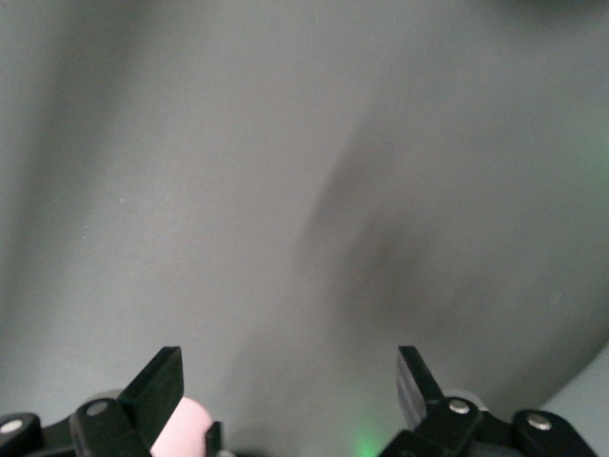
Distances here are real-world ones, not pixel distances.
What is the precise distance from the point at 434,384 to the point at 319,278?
52.4 centimetres

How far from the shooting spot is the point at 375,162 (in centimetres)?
56.2

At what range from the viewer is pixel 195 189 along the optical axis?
1.885ft

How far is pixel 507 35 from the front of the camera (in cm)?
49.6

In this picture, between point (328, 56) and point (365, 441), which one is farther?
point (365, 441)

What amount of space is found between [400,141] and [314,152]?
12.9 centimetres

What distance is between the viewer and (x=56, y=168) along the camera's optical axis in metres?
0.558

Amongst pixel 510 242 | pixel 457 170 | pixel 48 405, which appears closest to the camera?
pixel 457 170

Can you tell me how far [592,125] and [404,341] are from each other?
465mm

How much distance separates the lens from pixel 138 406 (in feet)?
0.396

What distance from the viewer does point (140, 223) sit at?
1.951ft

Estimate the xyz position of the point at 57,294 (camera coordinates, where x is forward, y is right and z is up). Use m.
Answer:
(0.648, -0.443, -0.115)

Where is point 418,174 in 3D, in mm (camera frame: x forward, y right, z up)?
(571, 173, 86)

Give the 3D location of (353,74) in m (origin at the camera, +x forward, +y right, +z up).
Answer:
(0.513, 0.065, 0.217)

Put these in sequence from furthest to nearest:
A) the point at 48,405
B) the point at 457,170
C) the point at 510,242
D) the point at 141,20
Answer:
the point at 48,405, the point at 510,242, the point at 457,170, the point at 141,20

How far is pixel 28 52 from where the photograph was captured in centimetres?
49.4

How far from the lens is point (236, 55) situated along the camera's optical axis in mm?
501

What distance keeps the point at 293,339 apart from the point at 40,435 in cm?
61.1

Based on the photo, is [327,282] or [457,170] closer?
[457,170]

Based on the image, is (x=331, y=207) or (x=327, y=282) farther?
(x=327, y=282)

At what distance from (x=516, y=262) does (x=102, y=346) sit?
0.773m

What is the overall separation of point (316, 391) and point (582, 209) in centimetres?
58.4

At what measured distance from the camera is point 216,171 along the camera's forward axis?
0.564m
